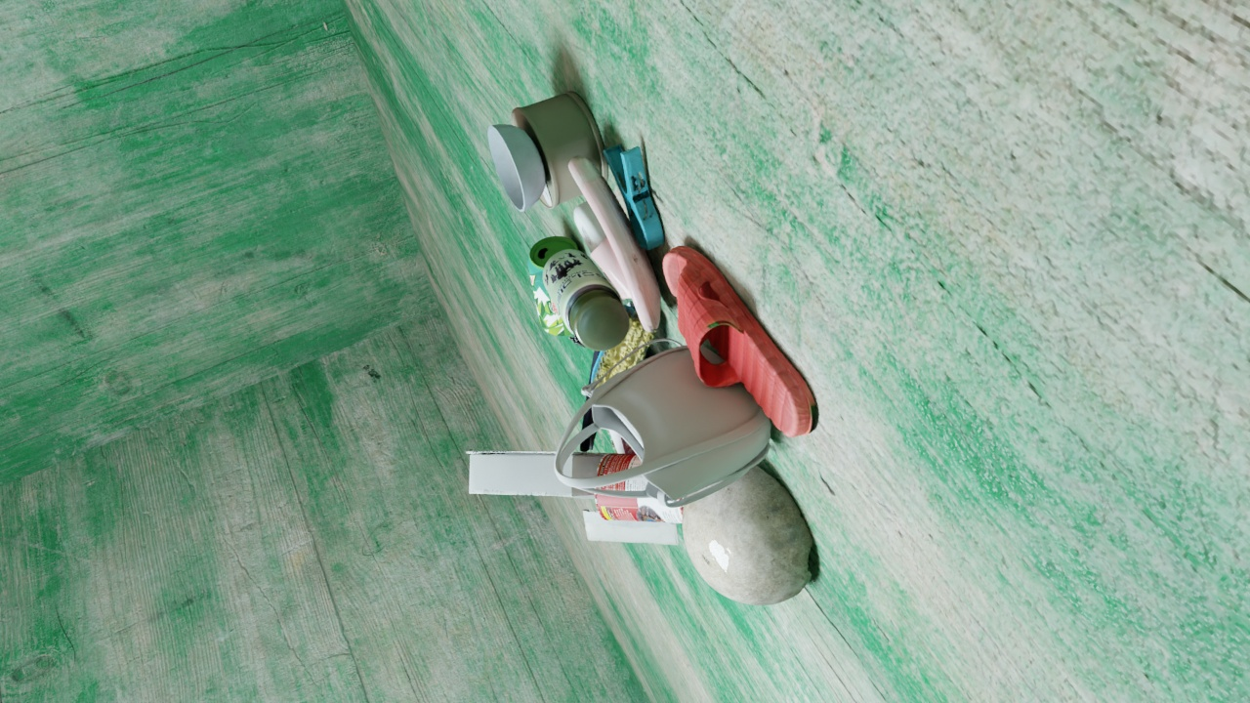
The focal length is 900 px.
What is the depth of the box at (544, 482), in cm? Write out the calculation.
Edge pixels: (468, 490), (657, 501)
Physical span across the view ~ 27.3 cm
Apparent span = sqrt((657 - 468)**2 + (501 - 490)**2) = 189 px
Distance = focal length * physical span / apparent span = 900 * 27.3 / 189 = 130.0 cm
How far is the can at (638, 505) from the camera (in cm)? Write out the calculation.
Edge pixels: (597, 508), (681, 508)
Physical span across the view ~ 10.6 cm
Apparent span = 681 - 597 = 84 px
Distance = focal length * physical span / apparent span = 900 * 10.6 / 84 = 113.6 cm
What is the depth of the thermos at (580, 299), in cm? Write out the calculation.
Edge pixels: (551, 256), (618, 345)
Physical span across the view ~ 14.0 cm
Apparent span = sqrt((618 - 551)**2 + (345 - 256)**2) = 111 px
Distance = focal length * physical span / apparent span = 900 * 14.0 / 111 = 113.5 cm
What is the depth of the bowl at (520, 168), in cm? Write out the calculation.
Edge pixels: (496, 124), (528, 209)
Physical span across the view ~ 10.8 cm
Apparent span = sqrt((528 - 496)**2 + (209 - 124)**2) = 91 px
Distance = focal length * physical span / apparent span = 900 * 10.8 / 91 = 106.8 cm
